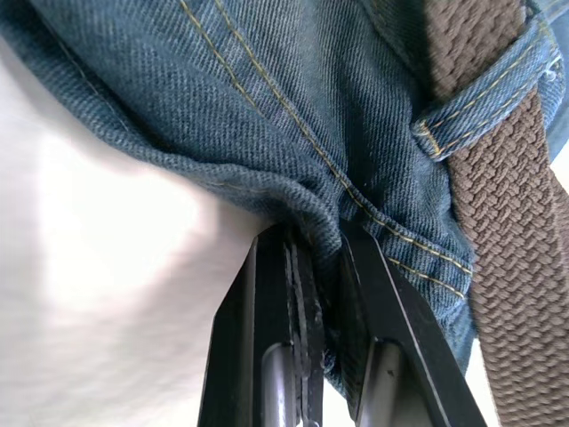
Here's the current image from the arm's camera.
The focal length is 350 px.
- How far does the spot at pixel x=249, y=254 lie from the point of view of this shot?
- That's 7.3cm.
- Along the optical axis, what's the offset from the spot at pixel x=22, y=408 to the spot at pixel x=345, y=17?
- It's 2.3cm farther away.
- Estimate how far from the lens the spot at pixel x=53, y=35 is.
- Approximately 6.3cm.
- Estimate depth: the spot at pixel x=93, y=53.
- Around 6.4cm.
